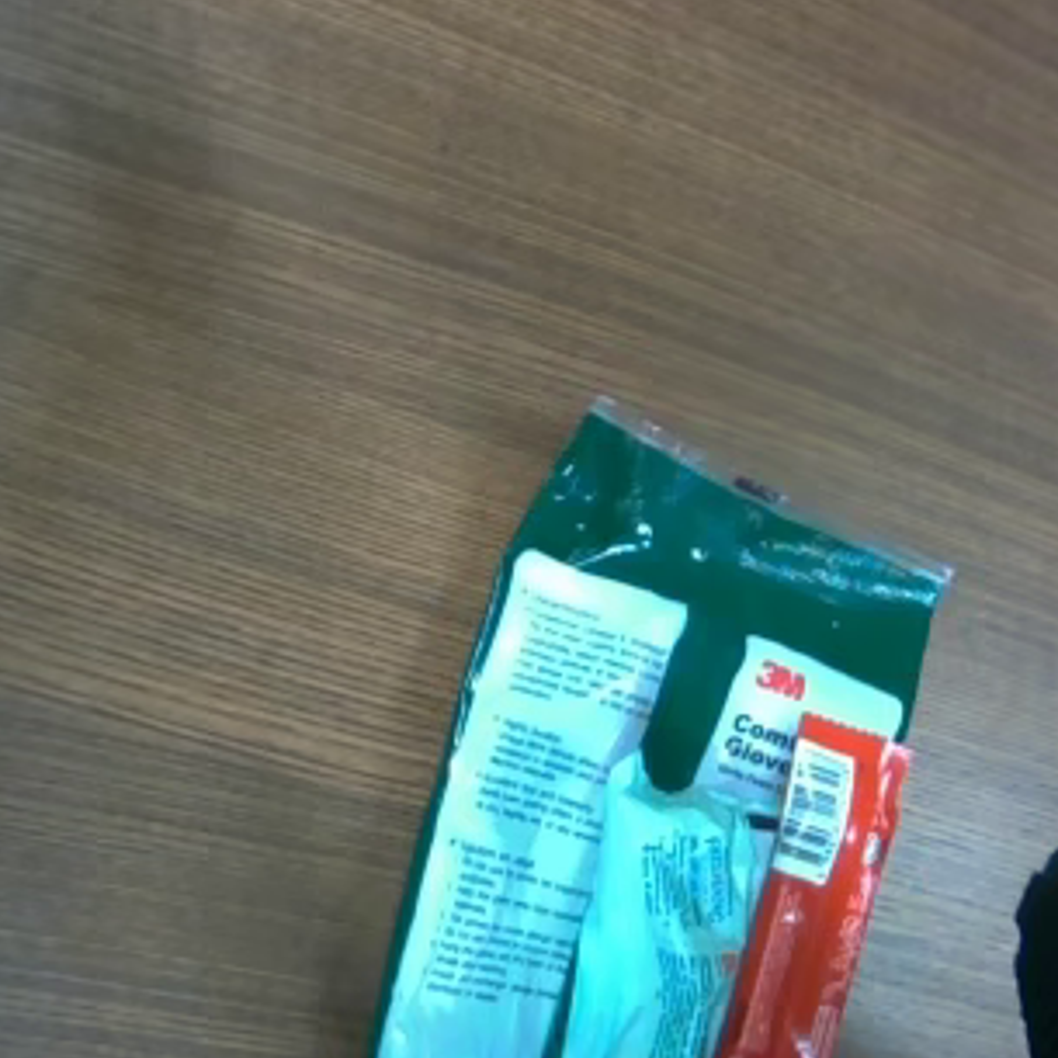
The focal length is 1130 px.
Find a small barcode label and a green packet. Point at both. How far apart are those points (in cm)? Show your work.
Small barcode label: pixel (820, 796), depth ≈ 27.9 cm
Green packet: pixel (695, 622), depth ≈ 31.3 cm
Offset in the image plane ≈ 4.7 cm
Depth offset = 31.3 − 27.9 = 3.4 cm
Straight-line distance = √(offset in the image plane² + depth offset²) = √(4.7² + 3.4²) = 5.8 cm
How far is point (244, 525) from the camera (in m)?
0.294
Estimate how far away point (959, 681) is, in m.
0.353
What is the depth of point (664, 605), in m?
0.312
